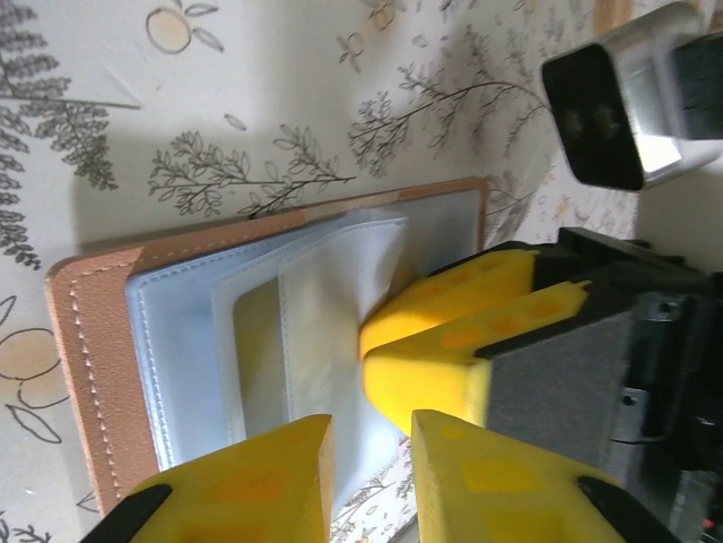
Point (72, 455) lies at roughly 0.09 m from the camera.
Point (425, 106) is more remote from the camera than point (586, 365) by 0.05 m.
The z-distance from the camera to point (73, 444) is 0.09 m.
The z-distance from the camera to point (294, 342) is 0.12 m.
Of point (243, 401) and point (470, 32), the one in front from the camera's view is point (243, 401).
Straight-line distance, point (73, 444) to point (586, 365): 0.11 m.
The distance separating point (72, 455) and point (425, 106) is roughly 0.14 m.
